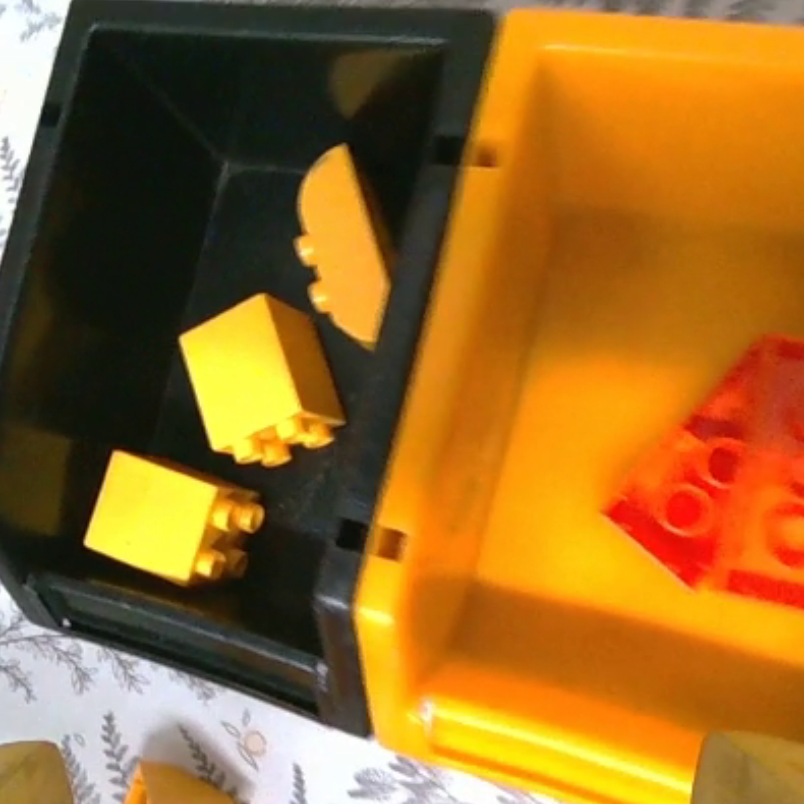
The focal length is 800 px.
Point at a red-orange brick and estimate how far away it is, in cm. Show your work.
Location: (776, 473)
Opposite edges: (728, 593), (785, 337)
Apparent size = √((785 − 728)² + (593 − 337)²) = 262 px
True size ≈ 6.3 cm
Distance from the camera = focal length × true size / apparent size = 800 × 6.3 / 262 = 19.2 cm
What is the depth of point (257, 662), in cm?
22.0
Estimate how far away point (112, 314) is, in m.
0.246
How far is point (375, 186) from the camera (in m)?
0.250
